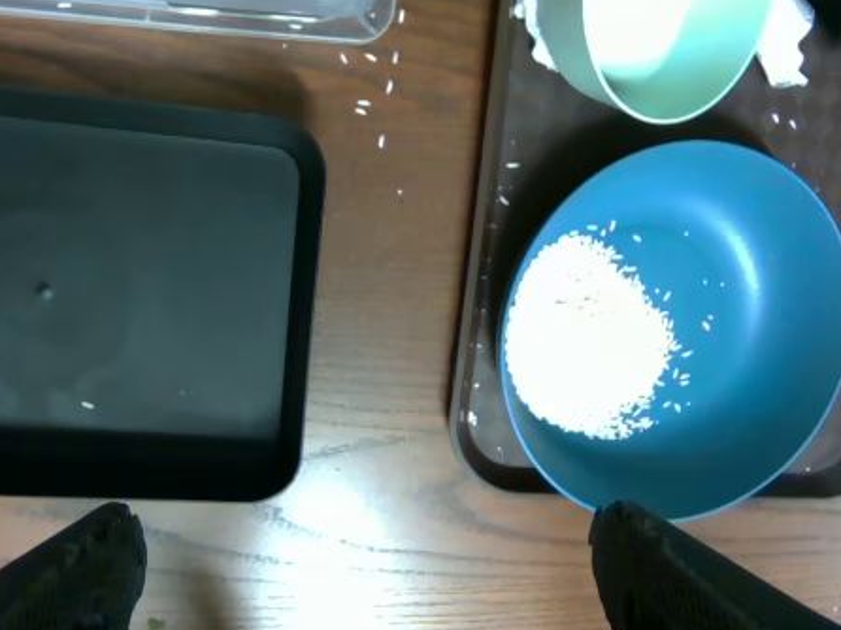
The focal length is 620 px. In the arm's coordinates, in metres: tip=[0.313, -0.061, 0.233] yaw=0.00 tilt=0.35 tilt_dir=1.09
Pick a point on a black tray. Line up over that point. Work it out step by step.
Black tray: at (32, 312)
Going straight down, the gripper lands at: (286, 320)
Error right in the image ≈ -0.127 m
Error up in the image ≈ 0.006 m
Image right, in the arm's axes = (cos(yaw), sin(yaw)) = (cos(0.00), sin(0.00)) = (1.000, 0.000)
Image up, in the arm's axes = (-sin(yaw), cos(yaw)) = (0.000, 1.000)
Move = error right × image right + error up × image up = -0.127 × (1.000, 0.000) + 0.006 × (0.000, 1.000) = (-0.127, 0.006) m
Target = tip + move = (0.313, -0.061) + (-0.127, 0.006) = (0.186, -0.055) m
Length of the move = √((-0.127)² + 0.006²) = 0.127 m
Lined up before moving (within 0.02 m)? 0.127 ≥ 0.02, so no
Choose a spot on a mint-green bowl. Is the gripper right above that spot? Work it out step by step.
Mint-green bowl: at (649, 42)
Going straight down, the gripper lands at: (286, 320)
Error right in the image ≈ 0.194 m
Error up in the image ≈ 0.149 m
Image right, in the arm's axes = (cos(yaw), sin(yaw)) = (cos(0.00), sin(0.00)) = (1.000, 0.000)
Image up, in the arm's axes = (-sin(yaw), cos(yaw)) = (0.000, 1.000)
Move = error right × image right + error up × image up = 0.194 × (1.000, 0.000) + 0.149 × (0.000, 1.000) = (0.194, 0.149) m
Target = tip + move = (0.313, -0.061) + (0.194, 0.149) = (0.507, 0.088) m
Length of the move = √(0.194² + 0.149²) = 0.245 m
Lined up (within 0.02 m)? 0.245 ≥ 0.02, so no
